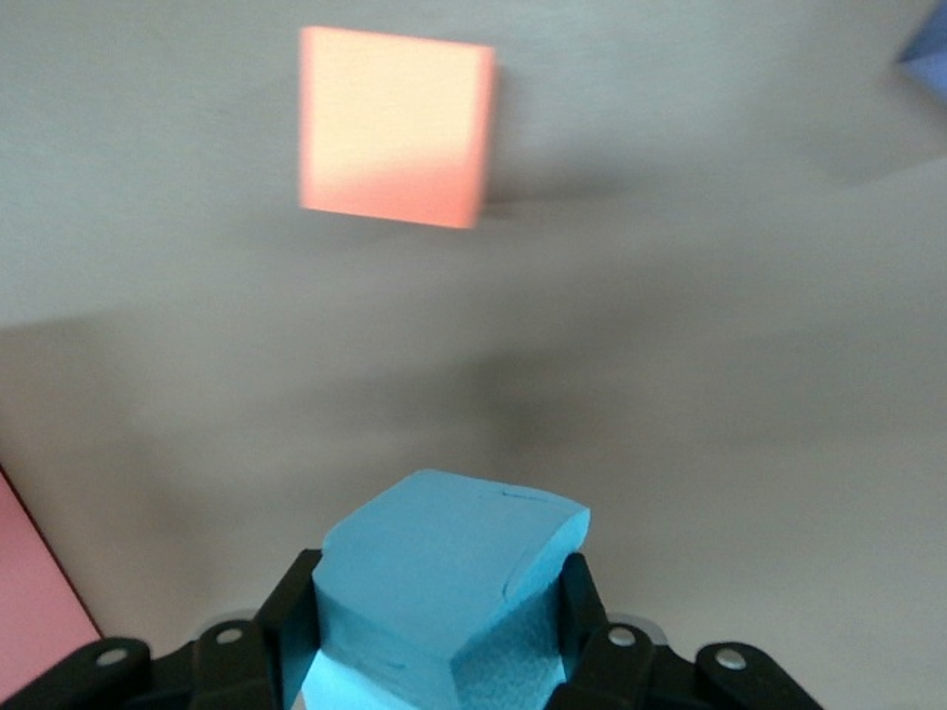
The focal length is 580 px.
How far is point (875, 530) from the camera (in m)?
0.317
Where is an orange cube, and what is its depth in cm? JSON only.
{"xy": [394, 127], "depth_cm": 20.1}
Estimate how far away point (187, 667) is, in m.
0.104
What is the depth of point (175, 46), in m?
0.249
